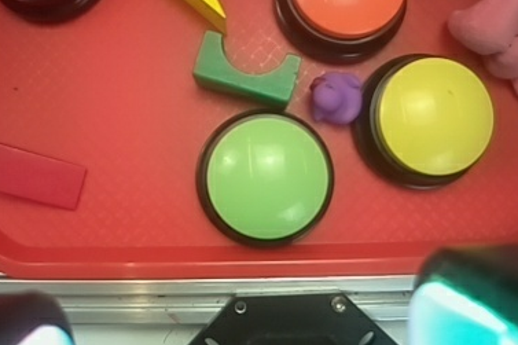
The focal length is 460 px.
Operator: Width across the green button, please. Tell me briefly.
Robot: About 0.080 m, judging by the image.
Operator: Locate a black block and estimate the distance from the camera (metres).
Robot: There isn't a black block in this view.
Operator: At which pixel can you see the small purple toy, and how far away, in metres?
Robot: x=337, y=95, 0.270 m
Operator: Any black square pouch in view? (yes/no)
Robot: no
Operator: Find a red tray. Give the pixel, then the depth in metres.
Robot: x=135, y=173, 0.293 m
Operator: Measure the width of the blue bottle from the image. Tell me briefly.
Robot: I'd need a view that shows the blue bottle, and this one doesn't.
